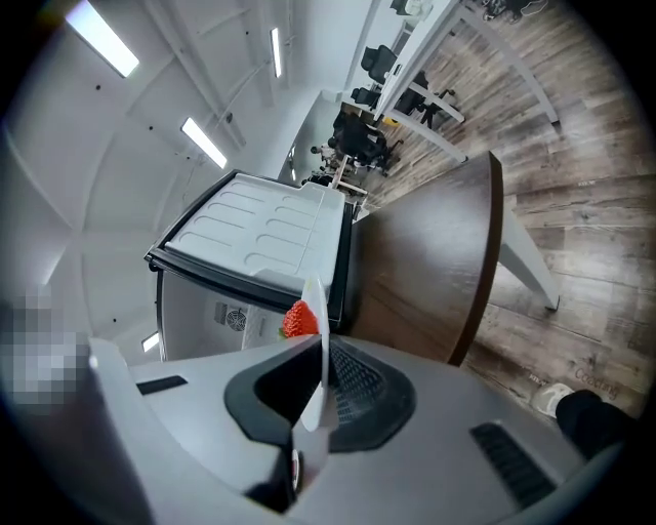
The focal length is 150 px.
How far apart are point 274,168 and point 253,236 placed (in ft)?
13.76

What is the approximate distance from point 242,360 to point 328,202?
47.9cm

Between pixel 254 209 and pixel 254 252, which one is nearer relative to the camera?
pixel 254 252

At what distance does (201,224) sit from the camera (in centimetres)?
31.5

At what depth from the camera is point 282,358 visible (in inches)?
2.65

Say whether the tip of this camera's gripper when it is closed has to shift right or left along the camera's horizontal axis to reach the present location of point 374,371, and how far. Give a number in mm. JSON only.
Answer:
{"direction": "right", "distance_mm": 29}

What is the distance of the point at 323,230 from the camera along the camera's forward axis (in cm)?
40.5

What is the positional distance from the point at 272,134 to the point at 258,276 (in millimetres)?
4648

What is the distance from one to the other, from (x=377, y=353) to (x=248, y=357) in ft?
0.22

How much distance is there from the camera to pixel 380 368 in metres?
0.06

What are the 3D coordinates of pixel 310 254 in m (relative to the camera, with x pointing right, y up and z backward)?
(-0.042, 0.013, -0.349)

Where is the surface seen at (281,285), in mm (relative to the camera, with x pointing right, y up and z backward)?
(-88, -47, -281)

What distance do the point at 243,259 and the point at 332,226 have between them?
243mm

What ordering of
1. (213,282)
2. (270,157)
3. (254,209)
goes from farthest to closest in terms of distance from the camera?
(270,157)
(254,209)
(213,282)

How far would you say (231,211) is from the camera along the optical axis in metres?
0.36

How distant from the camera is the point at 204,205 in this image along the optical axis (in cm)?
35.0

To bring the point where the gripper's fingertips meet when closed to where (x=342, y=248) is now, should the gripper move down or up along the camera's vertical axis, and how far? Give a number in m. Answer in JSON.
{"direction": "up", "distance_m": 0.083}

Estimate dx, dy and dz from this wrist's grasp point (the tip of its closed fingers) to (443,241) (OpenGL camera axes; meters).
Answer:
(0.152, 0.077, -0.062)

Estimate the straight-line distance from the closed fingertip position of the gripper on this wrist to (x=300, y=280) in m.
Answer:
0.18

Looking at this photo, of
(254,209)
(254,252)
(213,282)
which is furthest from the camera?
(254,209)

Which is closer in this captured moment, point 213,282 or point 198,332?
point 213,282

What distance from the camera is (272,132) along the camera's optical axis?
3230 mm

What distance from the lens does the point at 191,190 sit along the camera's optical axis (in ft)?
7.70

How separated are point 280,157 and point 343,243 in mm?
4274

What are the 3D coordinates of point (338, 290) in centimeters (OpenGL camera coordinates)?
(2.2, -6.3, -31.6)

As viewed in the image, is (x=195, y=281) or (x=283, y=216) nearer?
(x=195, y=281)

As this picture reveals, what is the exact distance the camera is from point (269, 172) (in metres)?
3.59
